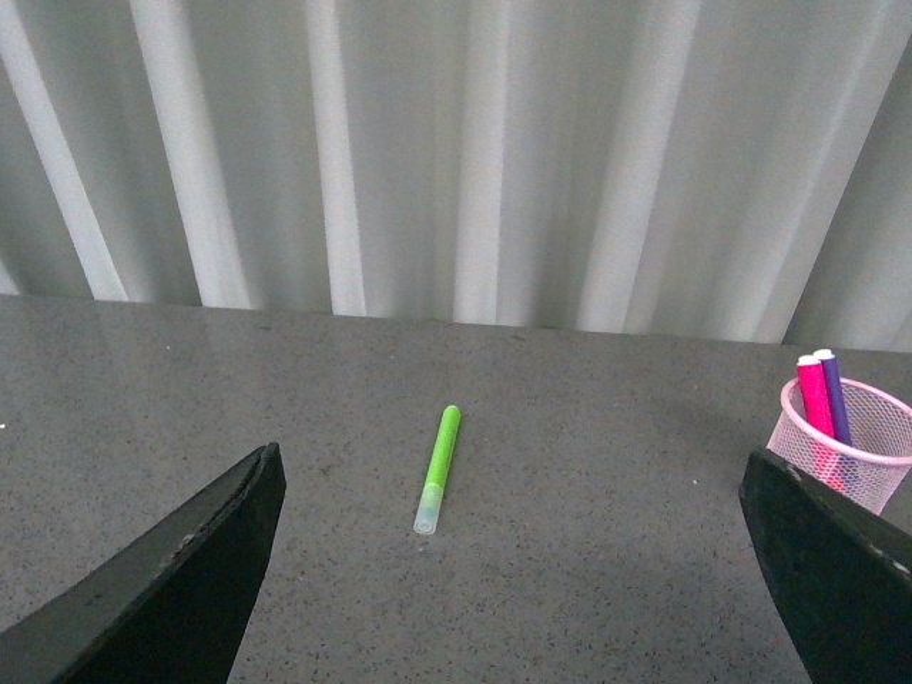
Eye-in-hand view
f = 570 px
Which way should you move, and how far in each direction, so you point directly at the green marker (inches)?

1.1 inches to the left, 9.3 inches down.

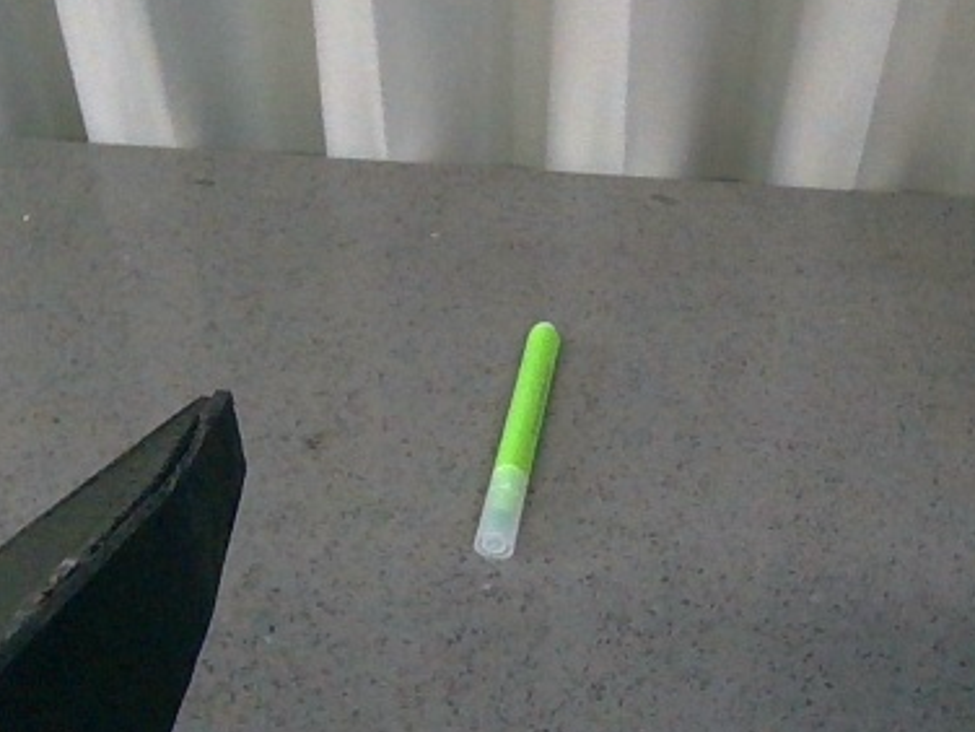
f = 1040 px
Which way should you move, and how far in each direction, so you point directly at the green marker (inches)?

1.1 inches to the left, 9.2 inches down.

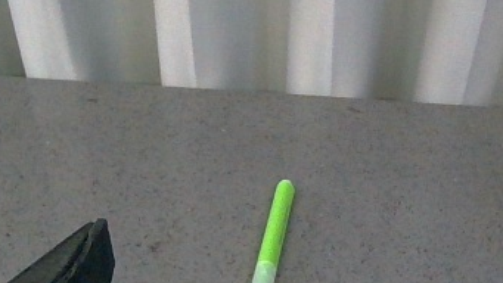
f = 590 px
Which way should you move, and how far in each direction, so you point directly at the green marker (inches)?

1.0 inches to the left, 9.1 inches down.

